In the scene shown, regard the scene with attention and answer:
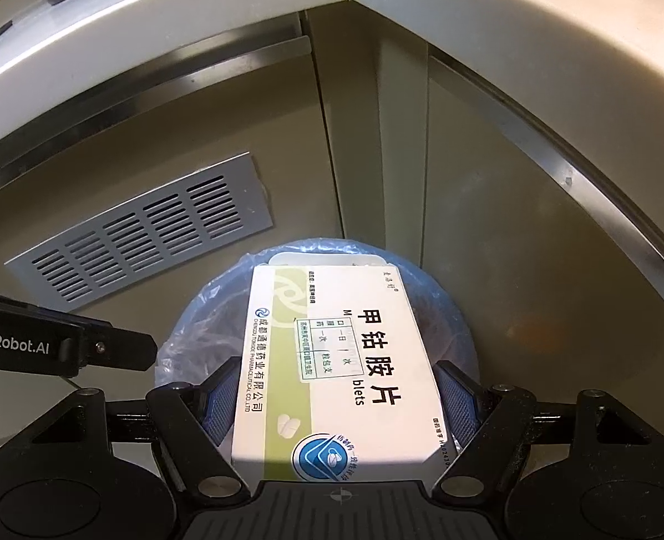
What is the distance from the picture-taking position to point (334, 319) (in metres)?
0.152

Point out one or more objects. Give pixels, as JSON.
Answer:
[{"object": "blue mesh trash bin", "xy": [208, 321]}]

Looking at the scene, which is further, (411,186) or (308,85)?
(411,186)

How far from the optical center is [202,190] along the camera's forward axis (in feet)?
0.977

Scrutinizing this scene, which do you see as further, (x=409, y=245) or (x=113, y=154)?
(x=409, y=245)

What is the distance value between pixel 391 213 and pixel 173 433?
0.319 meters

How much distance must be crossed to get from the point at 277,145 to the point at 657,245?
0.256 m

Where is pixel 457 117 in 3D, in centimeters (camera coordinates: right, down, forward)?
(6.6, -8.0, 20.3)

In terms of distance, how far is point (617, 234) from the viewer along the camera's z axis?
120 millimetres

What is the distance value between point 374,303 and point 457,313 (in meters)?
0.160

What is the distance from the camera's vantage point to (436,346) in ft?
1.036

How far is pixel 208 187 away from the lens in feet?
0.978

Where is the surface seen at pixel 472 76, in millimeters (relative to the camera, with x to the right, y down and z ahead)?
(66, -91, 173)

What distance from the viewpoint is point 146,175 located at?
0.271 metres

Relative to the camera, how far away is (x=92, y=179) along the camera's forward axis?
25.4 cm

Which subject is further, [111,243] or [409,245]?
[409,245]

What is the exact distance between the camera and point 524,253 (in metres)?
0.189

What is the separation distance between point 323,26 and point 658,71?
22.3cm
